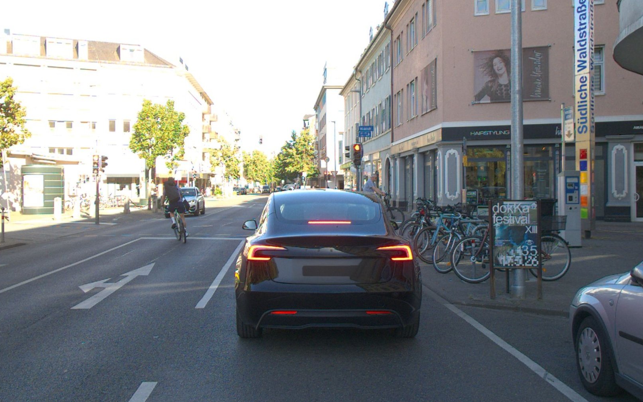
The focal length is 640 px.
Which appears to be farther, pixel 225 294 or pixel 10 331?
pixel 225 294

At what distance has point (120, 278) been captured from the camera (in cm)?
1065

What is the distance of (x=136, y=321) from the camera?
287 inches

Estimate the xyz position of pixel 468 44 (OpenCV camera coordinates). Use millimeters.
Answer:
(6232, -6319, 27122)

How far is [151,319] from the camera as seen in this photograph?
24.2 feet

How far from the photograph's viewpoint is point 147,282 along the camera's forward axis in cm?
1009

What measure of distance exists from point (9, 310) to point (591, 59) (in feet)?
49.1

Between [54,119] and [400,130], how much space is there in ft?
181

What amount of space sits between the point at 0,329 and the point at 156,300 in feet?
6.91

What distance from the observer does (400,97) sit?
125 feet

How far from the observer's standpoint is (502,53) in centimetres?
2673

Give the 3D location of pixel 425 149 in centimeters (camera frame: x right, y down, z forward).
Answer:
(501, -235, 3107)

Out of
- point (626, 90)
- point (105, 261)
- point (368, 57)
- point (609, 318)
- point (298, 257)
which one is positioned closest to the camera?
point (609, 318)

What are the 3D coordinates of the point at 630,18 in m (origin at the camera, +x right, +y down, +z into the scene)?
(5.02, -2.84, 10.49)

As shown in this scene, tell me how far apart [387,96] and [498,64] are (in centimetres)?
1521

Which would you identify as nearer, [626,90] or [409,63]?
[626,90]

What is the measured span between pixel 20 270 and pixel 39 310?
16.7 ft

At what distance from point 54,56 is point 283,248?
267ft

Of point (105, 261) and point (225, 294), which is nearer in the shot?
point (225, 294)

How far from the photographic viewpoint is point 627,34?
1021 cm

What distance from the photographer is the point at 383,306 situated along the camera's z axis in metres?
5.70

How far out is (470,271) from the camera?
11.3 m

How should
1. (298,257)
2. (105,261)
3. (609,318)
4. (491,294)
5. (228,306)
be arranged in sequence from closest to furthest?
(609,318), (298,257), (228,306), (491,294), (105,261)
